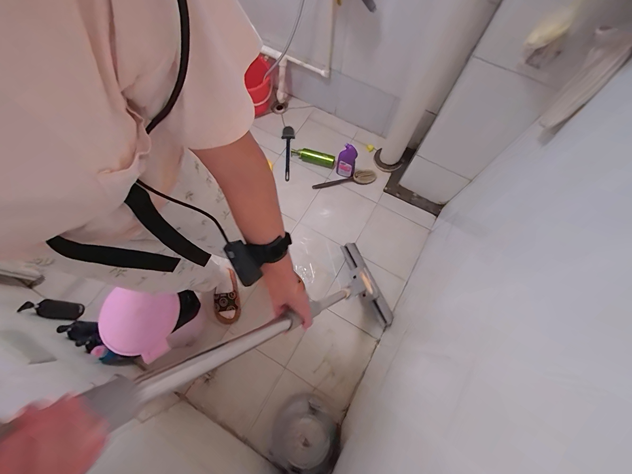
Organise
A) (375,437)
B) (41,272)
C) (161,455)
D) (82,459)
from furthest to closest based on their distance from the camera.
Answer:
(41,272), (375,437), (161,455), (82,459)

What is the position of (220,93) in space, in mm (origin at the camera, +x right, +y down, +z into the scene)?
(-81, -121, 227)

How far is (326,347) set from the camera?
47.90 inches

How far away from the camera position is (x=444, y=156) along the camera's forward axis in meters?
1.215

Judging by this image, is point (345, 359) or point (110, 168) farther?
point (345, 359)

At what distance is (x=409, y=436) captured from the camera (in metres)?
0.977

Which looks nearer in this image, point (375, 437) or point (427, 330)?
point (375, 437)

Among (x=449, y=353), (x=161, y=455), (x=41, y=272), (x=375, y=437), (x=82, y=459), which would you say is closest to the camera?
(x=82, y=459)

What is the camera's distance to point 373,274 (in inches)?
53.09

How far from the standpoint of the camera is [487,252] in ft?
3.823

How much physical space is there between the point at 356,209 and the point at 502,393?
0.945m

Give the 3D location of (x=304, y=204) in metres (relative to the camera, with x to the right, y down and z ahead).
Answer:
(-0.061, -0.174, 1.453)

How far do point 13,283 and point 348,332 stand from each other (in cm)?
155.8

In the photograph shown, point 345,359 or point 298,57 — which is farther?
point 298,57

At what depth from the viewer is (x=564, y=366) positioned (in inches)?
35.91

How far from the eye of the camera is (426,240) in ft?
4.350

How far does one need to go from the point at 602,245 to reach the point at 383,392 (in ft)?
2.977

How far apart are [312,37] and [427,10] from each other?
542 mm

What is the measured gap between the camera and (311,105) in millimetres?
1587

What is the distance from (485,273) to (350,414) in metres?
0.809

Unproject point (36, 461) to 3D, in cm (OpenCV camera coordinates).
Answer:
(-15.6, 12.5, 15.0)

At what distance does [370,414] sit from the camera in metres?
1.077

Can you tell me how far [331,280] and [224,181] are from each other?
99.8 cm
